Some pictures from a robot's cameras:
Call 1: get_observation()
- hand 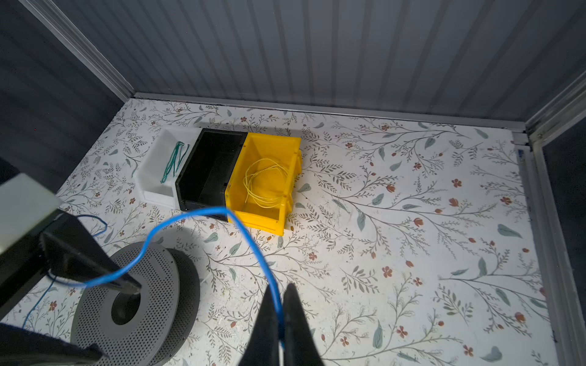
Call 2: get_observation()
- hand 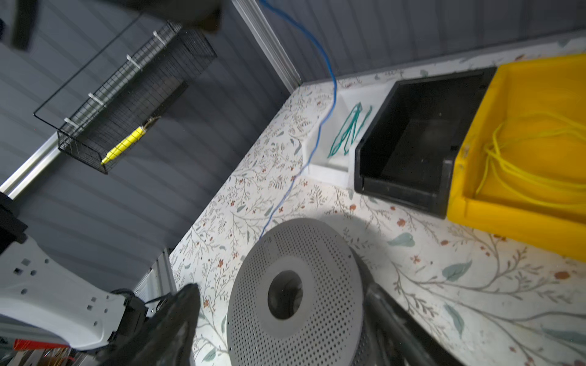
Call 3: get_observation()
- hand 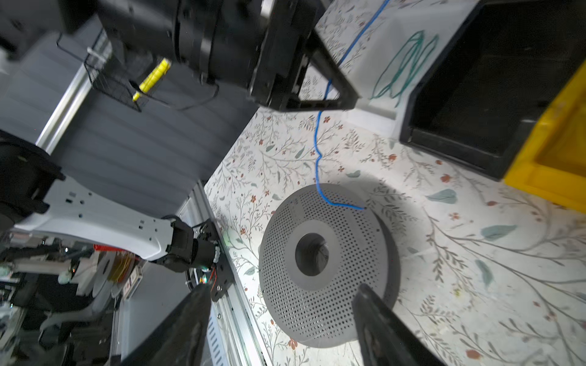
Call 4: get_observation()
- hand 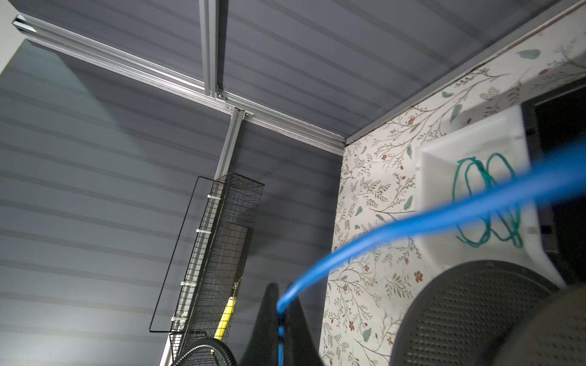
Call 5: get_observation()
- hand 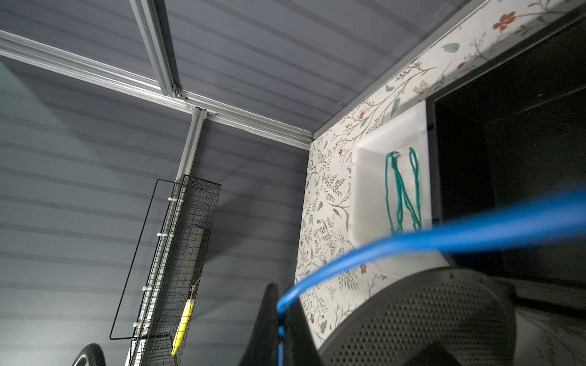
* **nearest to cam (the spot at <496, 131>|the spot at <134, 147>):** spot at <496, 131>
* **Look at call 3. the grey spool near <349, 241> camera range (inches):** 10
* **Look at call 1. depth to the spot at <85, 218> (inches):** 21
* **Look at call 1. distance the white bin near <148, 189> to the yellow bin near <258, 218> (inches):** 12
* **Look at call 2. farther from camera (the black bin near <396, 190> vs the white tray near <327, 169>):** white tray
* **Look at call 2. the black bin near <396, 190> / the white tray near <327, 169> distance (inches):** 5
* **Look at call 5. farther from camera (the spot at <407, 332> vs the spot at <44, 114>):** spot at <44, 114>
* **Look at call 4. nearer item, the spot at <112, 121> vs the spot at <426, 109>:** spot at <426, 109>
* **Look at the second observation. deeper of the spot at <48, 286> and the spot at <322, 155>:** spot at <322, 155>
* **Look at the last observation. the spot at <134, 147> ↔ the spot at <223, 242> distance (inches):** 14
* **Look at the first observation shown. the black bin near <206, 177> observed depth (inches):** 20
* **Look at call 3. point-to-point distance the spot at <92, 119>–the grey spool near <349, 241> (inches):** 26
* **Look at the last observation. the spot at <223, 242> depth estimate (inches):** 24
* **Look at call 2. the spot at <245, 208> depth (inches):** 21
